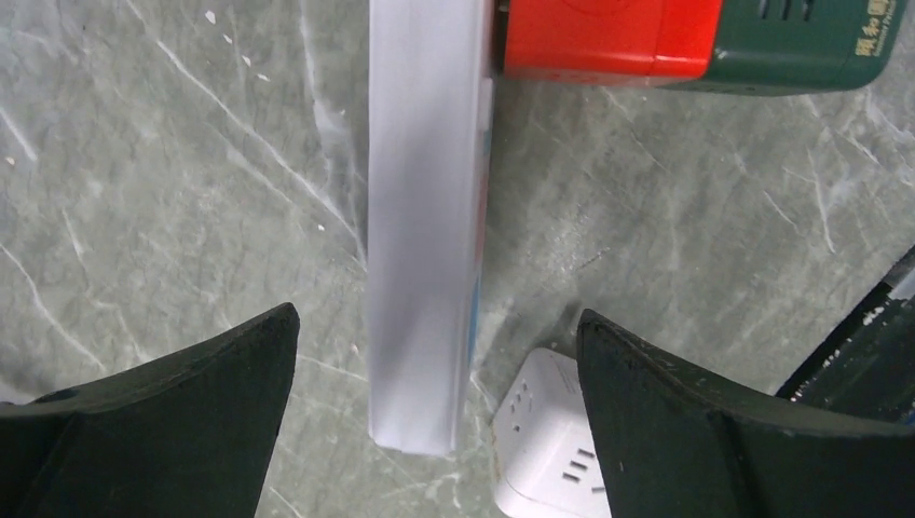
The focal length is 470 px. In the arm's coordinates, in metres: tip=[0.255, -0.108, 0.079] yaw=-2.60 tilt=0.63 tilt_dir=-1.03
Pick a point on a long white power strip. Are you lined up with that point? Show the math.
Long white power strip: pixel (547, 468)
Spot straight below the gripper: (437, 316)
Error right in the image ≈ 0.044 m
Error up in the image ≈ -0.073 m
Image right, in the arm's axes = (cos(yaw), sin(yaw)) = (cos(-2.60), sin(-2.60)) = (-0.857, -0.516)
Image up, in the arm's axes = (-sin(yaw), cos(yaw)) = (0.516, -0.857)
Move = error right × image right + error up × image up = 0.044 × (-0.857, -0.516) + (-0.073) × (0.516, -0.857) = (-0.075, 0.040) m
New position = tip + move = (0.255, -0.108) + (-0.075, 0.040) = (0.180, -0.068) m
Length of the move = √((-0.075)² + 0.040²) = 0.085 m
Lined up (within 0.02 m)? 0.085 ≥ 0.02, so no
